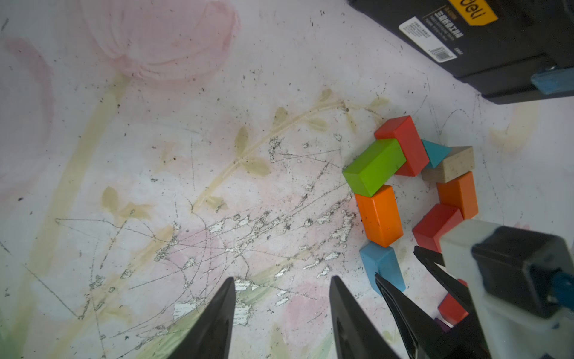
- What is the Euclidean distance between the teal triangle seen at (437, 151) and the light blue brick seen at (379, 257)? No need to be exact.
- Around 14 centimeters.
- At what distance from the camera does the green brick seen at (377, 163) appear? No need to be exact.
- About 21 centimeters from the camera.
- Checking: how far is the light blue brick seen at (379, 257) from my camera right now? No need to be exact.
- Looks like 23 centimeters.
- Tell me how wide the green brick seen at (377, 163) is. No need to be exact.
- Something like 4 centimeters.
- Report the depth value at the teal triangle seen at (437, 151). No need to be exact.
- Approximately 24 centimeters.
